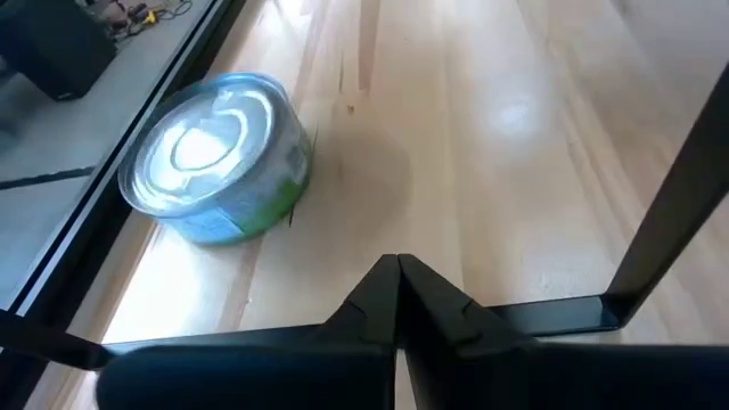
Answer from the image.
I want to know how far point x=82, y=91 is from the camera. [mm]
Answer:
approx. 2618 millimetres
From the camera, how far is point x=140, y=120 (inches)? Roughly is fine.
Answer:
approx. 9 inches
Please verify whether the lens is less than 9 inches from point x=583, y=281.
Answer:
yes
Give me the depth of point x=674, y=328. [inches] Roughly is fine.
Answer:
approx. 4 inches
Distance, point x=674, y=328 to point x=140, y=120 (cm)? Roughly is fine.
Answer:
approx. 28 centimetres
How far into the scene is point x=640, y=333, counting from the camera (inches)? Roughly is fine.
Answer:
approx. 4 inches
